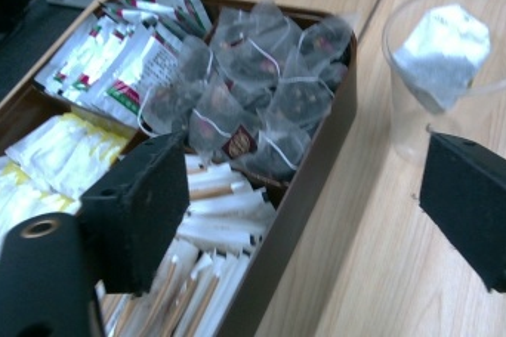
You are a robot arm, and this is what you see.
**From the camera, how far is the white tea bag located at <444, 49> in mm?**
165 millimetres from the camera.

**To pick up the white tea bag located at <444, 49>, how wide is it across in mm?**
My estimate is 40 millimetres.

